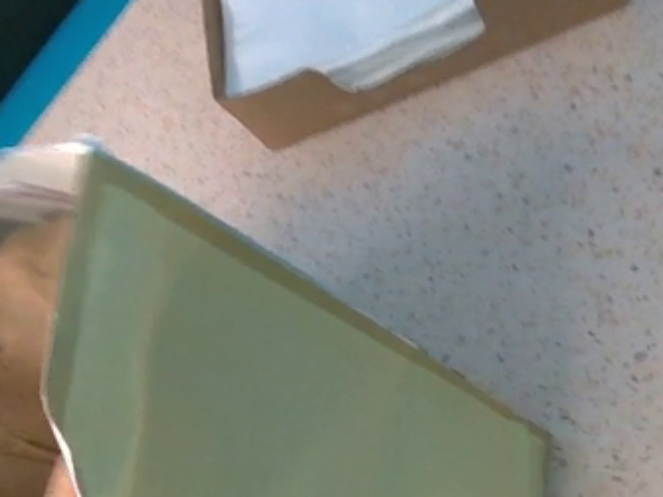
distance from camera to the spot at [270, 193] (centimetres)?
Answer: about 45.8 cm
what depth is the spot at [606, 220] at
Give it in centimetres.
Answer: about 35.5 cm
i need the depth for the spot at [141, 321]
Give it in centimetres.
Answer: about 11.3 cm
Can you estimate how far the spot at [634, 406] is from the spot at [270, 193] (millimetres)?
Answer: about 233 mm
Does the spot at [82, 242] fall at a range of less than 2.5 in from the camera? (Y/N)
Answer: N
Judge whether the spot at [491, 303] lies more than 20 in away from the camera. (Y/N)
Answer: N
